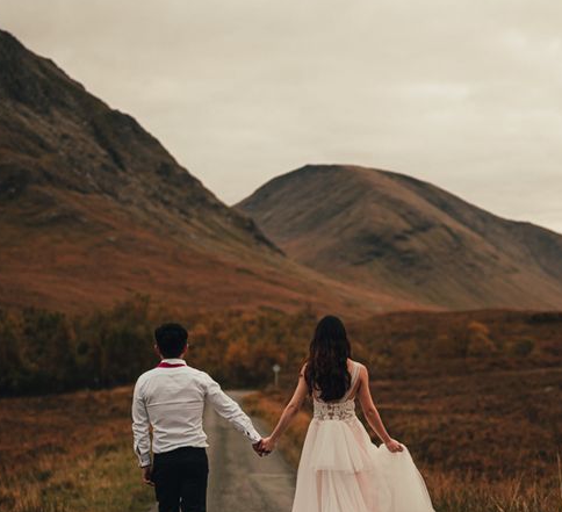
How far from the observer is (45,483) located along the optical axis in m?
20.9

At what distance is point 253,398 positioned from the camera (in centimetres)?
6408

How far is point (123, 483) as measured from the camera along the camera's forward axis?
785 inches

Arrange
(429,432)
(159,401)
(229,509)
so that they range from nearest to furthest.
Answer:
(159,401), (229,509), (429,432)

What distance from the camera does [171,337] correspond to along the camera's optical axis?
861 centimetres

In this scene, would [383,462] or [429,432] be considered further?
[429,432]

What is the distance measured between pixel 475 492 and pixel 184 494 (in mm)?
8058

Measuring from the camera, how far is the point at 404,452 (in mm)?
8986

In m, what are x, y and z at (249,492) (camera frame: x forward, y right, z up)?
(20.58, -0.86, -6.37)

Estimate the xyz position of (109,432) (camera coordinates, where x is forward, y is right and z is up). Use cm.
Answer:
(4373, -977, -1010)

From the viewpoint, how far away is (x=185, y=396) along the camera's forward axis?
840 cm

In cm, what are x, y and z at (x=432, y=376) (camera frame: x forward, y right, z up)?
(7591, 1477, -1186)

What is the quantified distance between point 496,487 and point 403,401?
38.3 metres

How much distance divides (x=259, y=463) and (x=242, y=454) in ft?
14.4

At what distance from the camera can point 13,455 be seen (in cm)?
3905

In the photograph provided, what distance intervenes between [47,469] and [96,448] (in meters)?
7.27

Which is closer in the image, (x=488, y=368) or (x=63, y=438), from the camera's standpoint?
(x=63, y=438)

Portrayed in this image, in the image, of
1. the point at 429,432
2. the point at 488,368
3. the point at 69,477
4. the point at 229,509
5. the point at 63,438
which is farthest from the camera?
the point at 488,368

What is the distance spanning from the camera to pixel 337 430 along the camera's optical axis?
28.8 ft

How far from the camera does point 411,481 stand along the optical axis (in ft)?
28.9

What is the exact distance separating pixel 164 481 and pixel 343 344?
247cm

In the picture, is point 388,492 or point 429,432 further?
point 429,432

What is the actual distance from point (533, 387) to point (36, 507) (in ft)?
165
